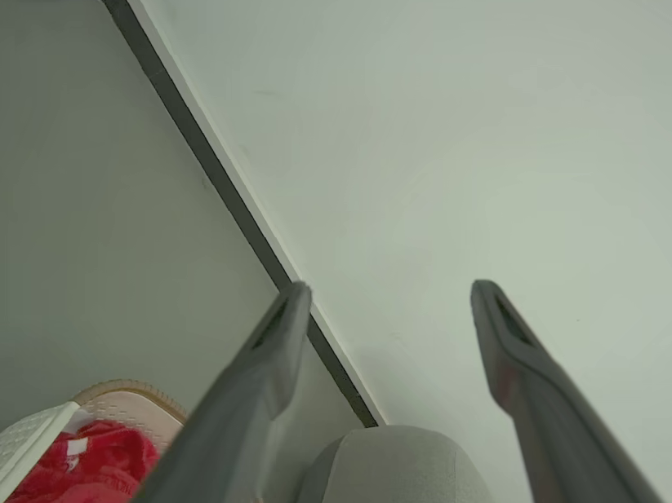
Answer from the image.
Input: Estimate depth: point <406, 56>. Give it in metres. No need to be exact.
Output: 0.62 m
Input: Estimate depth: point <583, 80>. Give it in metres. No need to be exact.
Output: 0.56 m
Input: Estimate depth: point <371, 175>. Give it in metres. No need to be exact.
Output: 0.73 m
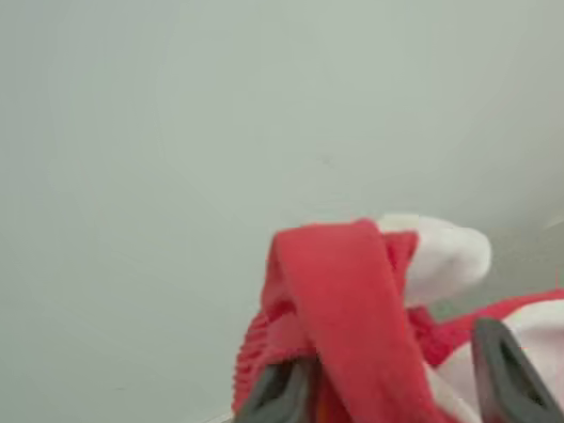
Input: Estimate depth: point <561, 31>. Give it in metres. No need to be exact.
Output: 0.91 m
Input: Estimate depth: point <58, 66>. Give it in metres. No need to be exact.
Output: 0.60 m
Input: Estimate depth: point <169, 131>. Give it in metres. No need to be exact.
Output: 0.67 m
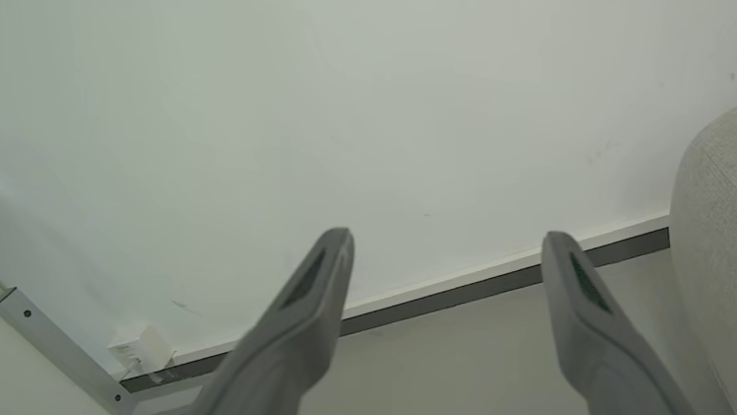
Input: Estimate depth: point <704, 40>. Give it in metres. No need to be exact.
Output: 0.56 m
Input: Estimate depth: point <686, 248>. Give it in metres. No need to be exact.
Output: 0.41 m
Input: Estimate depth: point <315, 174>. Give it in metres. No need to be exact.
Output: 0.80 m
